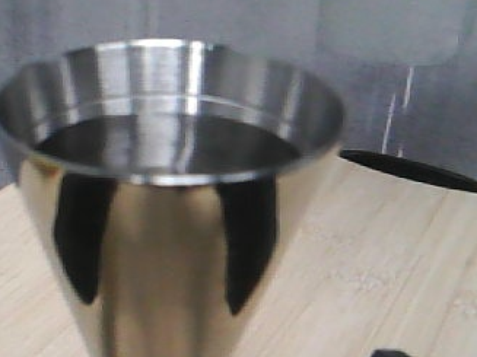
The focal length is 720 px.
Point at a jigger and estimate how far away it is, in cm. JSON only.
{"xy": [167, 161], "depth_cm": 10.4}
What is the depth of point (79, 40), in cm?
52.8
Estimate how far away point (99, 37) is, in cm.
53.3
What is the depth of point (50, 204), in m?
0.09
